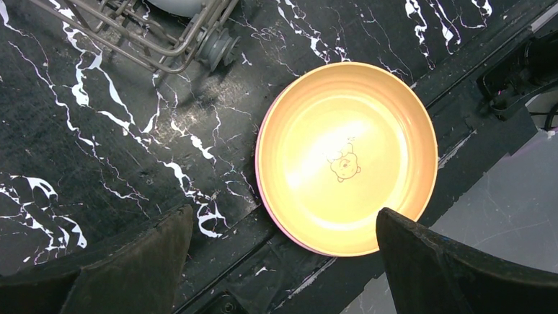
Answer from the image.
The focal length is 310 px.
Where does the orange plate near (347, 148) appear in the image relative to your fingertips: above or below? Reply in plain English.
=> In the image, the orange plate near (347, 148) is above the fingertips.
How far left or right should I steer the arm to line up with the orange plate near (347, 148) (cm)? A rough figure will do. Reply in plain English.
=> Roughly 7cm to the right for the orange plate.
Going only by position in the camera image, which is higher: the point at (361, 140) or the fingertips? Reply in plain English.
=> The point at (361, 140) is higher in the camera image.
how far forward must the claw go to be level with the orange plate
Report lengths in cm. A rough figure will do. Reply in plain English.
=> That'd be 16cm.
